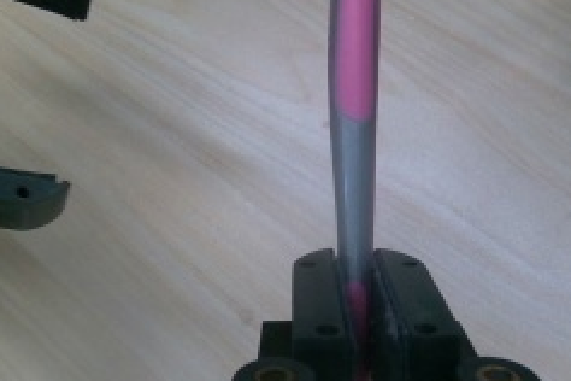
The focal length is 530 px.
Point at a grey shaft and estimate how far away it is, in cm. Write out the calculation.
Location: (352, 136)
Edge pixels: (352, 121), (352, 280)
Apparent size = 280 - 121 = 159 px
Physical size ~ 2.6 cm
Distance = focal length * physical size / apparent size = 530 * 2.6 / 159 = 8.7 cm
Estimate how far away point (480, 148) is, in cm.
19.9
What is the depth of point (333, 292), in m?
0.08
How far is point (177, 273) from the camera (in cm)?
22.4
